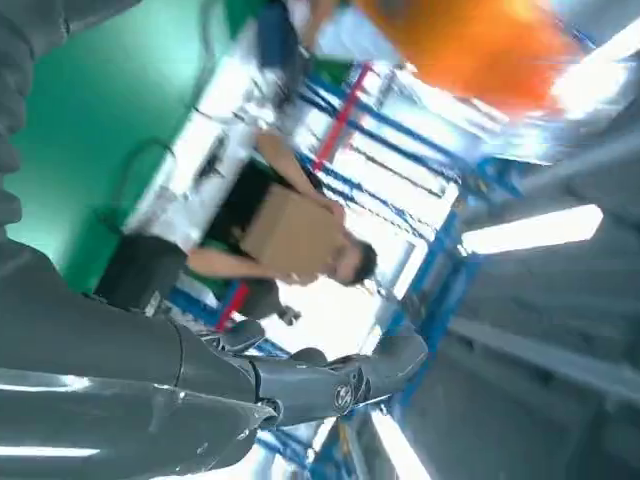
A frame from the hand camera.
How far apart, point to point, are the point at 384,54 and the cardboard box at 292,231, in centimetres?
54.4 centimetres.
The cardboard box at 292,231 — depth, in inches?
48.7 inches.
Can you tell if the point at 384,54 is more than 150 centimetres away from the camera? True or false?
False.
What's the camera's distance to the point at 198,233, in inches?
51.4 inches.
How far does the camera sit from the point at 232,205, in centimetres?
142.5 centimetres.
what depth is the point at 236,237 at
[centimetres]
142.2 centimetres.
